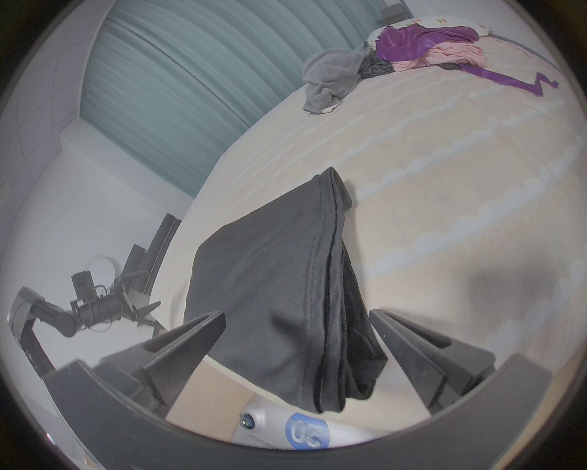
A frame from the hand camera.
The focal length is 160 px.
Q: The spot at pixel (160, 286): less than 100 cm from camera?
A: Yes
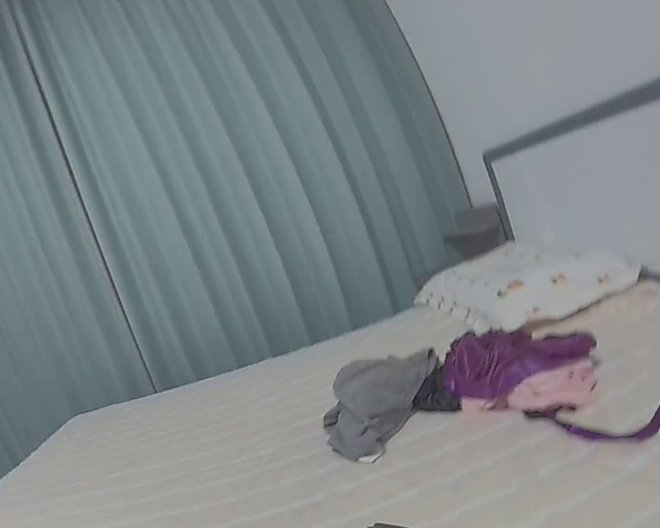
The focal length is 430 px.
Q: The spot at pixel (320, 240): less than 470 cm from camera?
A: Yes
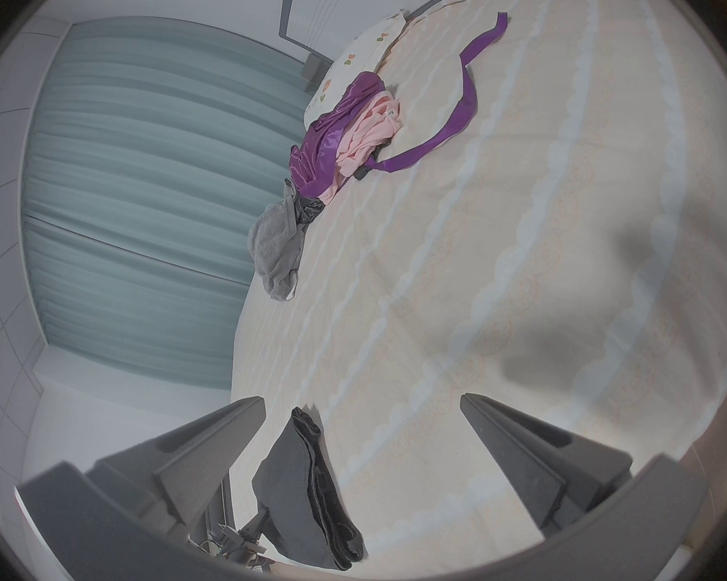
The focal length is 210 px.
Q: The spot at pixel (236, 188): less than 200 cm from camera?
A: Yes
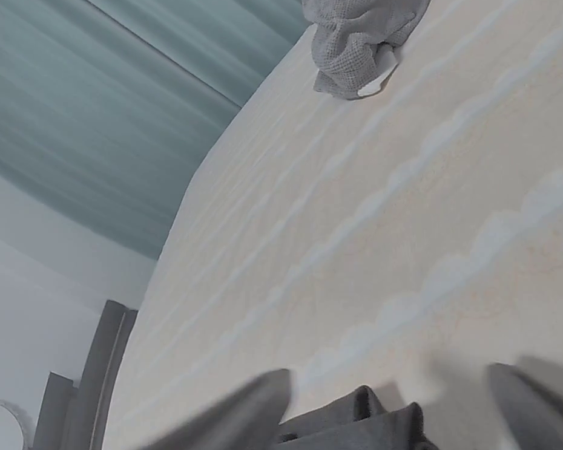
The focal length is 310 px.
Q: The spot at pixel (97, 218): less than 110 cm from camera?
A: No
